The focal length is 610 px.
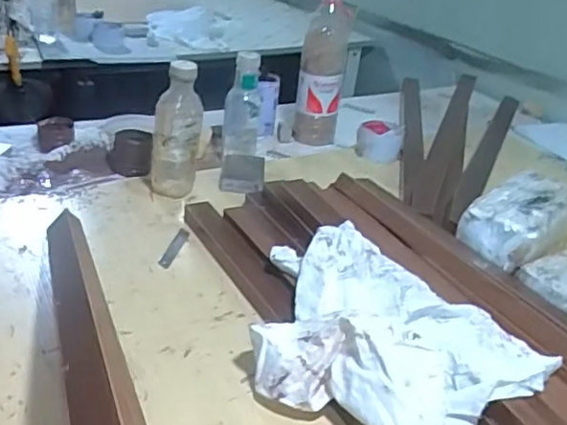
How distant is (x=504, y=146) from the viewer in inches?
51.71

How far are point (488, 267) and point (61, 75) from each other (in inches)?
47.01

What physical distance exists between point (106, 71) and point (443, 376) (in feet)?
4.25

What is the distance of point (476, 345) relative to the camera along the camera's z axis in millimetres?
628

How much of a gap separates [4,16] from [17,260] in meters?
1.03

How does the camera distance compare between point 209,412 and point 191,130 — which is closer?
point 209,412

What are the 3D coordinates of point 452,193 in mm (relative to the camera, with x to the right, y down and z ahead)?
(274, -30, 1014)

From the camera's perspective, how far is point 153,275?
0.78m

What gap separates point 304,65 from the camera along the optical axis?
4.114 ft

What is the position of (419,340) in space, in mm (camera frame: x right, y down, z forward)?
(133, 126, 612)

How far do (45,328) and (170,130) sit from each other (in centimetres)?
40.1

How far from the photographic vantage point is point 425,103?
61.02 inches

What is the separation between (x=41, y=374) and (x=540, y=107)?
4.468ft

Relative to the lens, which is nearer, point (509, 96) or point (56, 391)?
point (56, 391)

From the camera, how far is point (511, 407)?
1.830 ft

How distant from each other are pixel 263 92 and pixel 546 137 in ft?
2.21

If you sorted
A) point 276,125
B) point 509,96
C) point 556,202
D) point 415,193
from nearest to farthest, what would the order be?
point 556,202, point 415,193, point 276,125, point 509,96

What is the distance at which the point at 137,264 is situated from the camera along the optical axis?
796mm

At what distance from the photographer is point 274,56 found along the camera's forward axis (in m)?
1.90

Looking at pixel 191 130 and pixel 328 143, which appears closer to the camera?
pixel 191 130

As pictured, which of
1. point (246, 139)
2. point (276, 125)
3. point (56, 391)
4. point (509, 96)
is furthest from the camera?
point (509, 96)

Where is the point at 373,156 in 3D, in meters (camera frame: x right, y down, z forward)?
(0.170, -0.107, 1.178)

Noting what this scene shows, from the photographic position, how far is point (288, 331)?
65.0 cm
